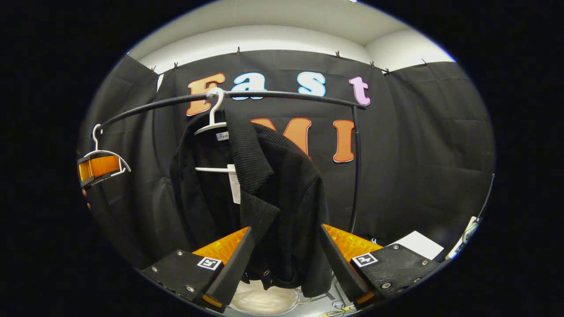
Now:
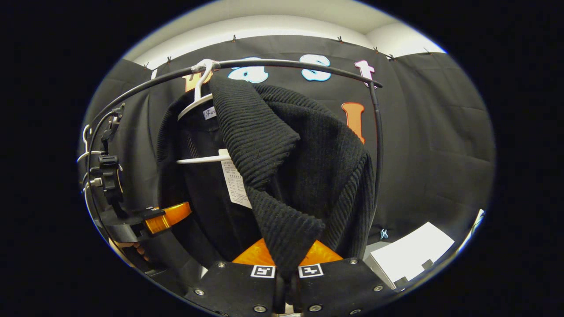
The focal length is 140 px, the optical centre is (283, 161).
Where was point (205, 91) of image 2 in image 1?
[218, 118]
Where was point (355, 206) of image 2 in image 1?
[313, 208]
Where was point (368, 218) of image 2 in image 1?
[323, 217]
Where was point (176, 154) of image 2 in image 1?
[195, 163]
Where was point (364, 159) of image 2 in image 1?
[315, 180]
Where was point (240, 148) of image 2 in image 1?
[244, 173]
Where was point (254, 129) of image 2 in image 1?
[253, 160]
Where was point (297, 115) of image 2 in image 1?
[279, 151]
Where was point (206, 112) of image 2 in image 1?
[219, 135]
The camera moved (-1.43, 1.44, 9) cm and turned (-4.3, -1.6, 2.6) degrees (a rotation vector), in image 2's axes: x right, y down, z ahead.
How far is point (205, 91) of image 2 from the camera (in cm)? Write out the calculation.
Same point in image 1: (218, 118)
Lens distortion: too large to triangulate
Depth ≈ 17.2 cm
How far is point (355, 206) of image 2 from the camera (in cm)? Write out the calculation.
Same point in image 1: (313, 208)
Lens distortion: too large to triangulate
Depth ≈ 11.8 cm
